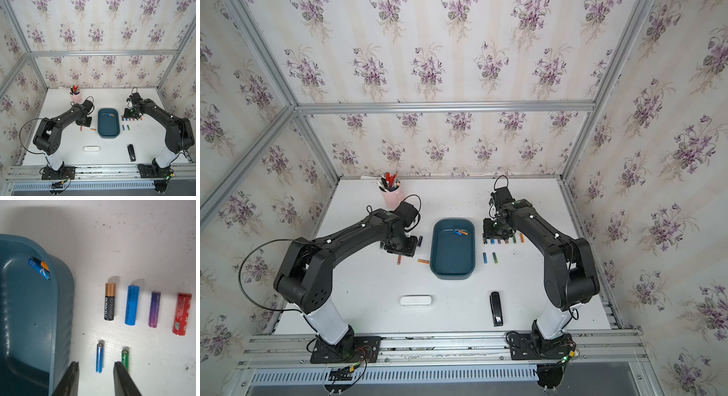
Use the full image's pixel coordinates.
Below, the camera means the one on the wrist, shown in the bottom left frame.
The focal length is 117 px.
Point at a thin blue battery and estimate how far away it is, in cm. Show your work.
Location: (98, 357)
Edge pixels: (99, 373), (100, 343)
Span in pixels = sqrt((100 - 99)^2 + (373 - 343)^2) = 30 px
Real span ≈ 4.5 cm
Depth = focal length * real span / span in pixels = 117 * 4.5 / 30 = 17.6 cm
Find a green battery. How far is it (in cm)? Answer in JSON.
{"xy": [125, 358], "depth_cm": 16.9}
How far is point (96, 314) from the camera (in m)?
0.18
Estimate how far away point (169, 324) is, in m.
0.15
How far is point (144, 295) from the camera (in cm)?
15.4
